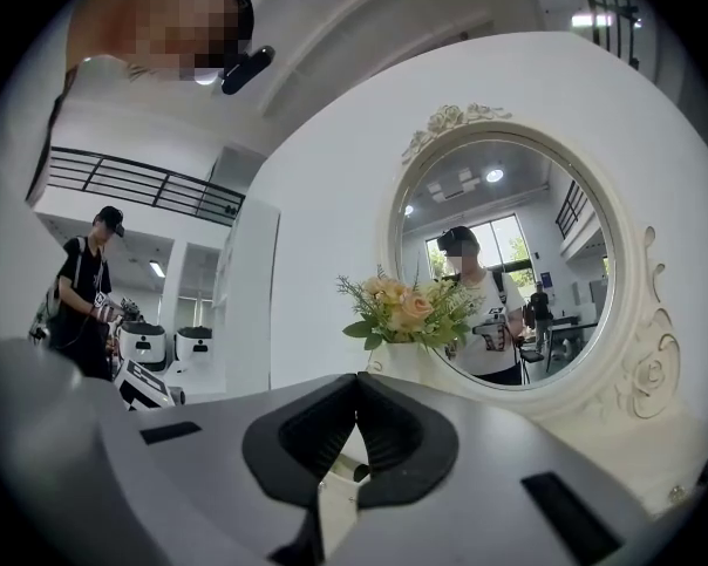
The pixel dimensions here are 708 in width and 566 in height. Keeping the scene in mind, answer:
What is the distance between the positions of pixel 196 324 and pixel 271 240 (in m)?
3.943

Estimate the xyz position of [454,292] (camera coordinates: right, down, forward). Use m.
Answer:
(0.150, 0.014, 0.244)

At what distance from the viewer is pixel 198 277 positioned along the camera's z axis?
3.261m

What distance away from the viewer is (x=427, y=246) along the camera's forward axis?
391 mm

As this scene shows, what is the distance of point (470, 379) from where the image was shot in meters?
0.270

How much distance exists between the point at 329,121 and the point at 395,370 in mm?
1447

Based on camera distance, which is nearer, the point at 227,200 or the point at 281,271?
the point at 281,271

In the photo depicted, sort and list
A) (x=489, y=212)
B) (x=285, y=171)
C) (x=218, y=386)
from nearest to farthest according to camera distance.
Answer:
(x=489, y=212) < (x=218, y=386) < (x=285, y=171)

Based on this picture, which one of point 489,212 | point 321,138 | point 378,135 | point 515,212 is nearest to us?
point 515,212

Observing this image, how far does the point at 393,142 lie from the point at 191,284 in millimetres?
4729

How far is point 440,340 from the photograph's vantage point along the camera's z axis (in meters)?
0.253

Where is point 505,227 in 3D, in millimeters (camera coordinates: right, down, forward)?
(302, -111, 281)

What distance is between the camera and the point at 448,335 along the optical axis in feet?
0.828

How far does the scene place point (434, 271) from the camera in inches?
14.46

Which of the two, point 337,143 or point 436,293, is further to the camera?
point 337,143

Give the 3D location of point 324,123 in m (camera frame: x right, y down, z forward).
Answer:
(-0.218, -1.157, 1.025)

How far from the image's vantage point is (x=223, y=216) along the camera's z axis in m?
2.703

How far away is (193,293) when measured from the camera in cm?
328.7

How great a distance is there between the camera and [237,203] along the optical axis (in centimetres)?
294.2

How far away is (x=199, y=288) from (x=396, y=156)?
4.714 metres

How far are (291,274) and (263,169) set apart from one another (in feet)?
8.151

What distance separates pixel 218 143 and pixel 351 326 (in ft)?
17.254

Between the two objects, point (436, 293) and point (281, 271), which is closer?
point (436, 293)
